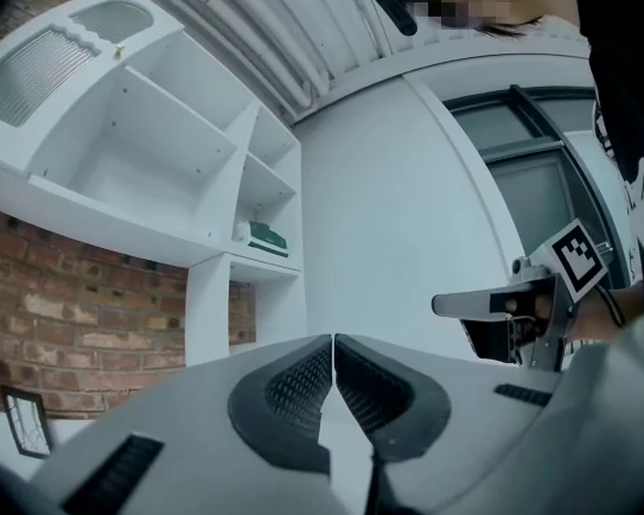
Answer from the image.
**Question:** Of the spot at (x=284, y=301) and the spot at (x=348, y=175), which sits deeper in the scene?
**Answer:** spot at (x=348, y=175)

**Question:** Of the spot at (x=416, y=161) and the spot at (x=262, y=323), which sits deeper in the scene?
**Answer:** spot at (x=416, y=161)

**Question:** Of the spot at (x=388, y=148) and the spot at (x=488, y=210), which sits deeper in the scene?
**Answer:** spot at (x=388, y=148)

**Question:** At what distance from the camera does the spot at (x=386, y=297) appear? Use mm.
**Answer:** 746

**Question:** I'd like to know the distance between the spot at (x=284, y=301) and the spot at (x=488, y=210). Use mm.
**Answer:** 903

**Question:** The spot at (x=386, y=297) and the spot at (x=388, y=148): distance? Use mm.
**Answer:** 815

